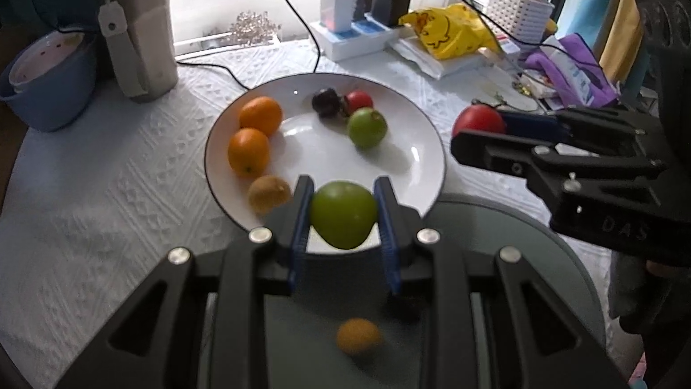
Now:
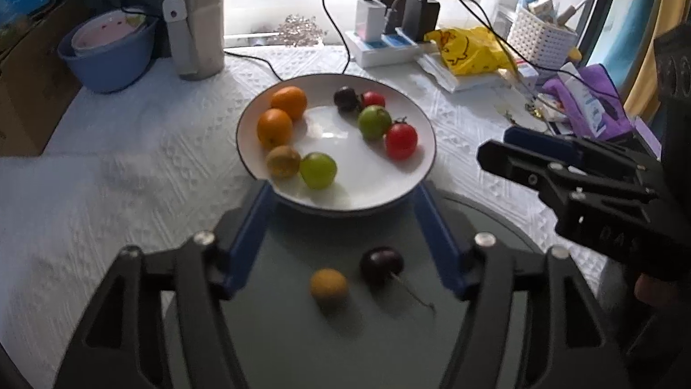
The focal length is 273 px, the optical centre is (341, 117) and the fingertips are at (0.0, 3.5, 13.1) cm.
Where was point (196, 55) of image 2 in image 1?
[144, 72]
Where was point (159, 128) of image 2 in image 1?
[115, 167]
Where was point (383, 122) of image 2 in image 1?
[379, 126]
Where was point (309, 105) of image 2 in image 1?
[284, 116]
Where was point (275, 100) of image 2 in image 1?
[245, 116]
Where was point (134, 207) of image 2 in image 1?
[105, 273]
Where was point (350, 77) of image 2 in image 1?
[324, 75]
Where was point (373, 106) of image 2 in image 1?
[363, 109]
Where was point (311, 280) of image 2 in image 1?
[338, 337]
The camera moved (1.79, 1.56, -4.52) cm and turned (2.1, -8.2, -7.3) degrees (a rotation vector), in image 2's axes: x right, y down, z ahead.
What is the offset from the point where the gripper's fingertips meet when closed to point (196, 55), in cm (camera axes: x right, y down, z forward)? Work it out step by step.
Same point in image 1: (144, 72)
Lens distortion: too large to triangulate
Depth ≈ 29.5 cm
Right of the camera ≈ -17.7 cm
Down from the camera ≈ -7.5 cm
Offset = (right, down, depth) - fingertips = (-17.7, -7.5, 29.5) - (0.0, 3.5, 13.1) = (-17.7, -11.0, 16.4) cm
Between the fingers? no
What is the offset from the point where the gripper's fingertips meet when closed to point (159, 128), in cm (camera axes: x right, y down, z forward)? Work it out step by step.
Same point in image 1: (115, 167)
Lens distortion: too large to triangulate
Depth ≈ 25.2 cm
Right of the camera ≈ -20.0 cm
Down from the camera ≈ 1.3 cm
Offset = (right, down, depth) - fingertips = (-20.0, 1.3, 25.2) - (0.0, 3.5, 13.1) = (-20.0, -2.2, 12.1) cm
Between the fingers? no
